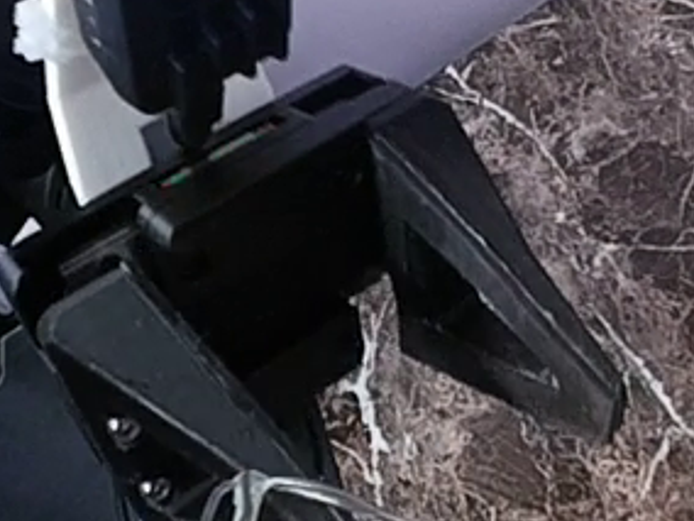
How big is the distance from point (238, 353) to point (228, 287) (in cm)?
2.0

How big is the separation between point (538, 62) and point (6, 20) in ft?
1.564

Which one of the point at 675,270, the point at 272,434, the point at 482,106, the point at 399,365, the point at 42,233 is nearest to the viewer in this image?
the point at 272,434

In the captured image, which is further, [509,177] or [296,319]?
[509,177]

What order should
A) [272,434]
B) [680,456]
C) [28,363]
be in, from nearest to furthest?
1. [272,434]
2. [680,456]
3. [28,363]

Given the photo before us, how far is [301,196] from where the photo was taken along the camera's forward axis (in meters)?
0.180

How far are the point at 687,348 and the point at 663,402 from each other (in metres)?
0.033

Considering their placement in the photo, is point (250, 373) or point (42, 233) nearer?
point (42, 233)

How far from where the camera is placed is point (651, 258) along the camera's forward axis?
47.6cm

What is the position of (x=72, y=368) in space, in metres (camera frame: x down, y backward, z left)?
(0.020, -0.147, 0.050)

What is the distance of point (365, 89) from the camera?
201mm

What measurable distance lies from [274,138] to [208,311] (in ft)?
0.134

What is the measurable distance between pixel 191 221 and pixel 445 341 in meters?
0.069

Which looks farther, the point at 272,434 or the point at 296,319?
the point at 296,319

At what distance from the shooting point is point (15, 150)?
0.234 meters

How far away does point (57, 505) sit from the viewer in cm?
59.3

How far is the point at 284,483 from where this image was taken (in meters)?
0.130

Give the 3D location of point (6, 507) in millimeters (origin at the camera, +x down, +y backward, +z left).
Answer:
(203, -616, 269)

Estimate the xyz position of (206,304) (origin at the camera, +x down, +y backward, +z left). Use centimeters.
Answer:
(1.0, -17.9, 3.0)

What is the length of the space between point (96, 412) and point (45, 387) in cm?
56.9

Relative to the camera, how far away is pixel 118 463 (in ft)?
0.559

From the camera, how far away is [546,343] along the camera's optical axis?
158mm

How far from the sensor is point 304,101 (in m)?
0.195
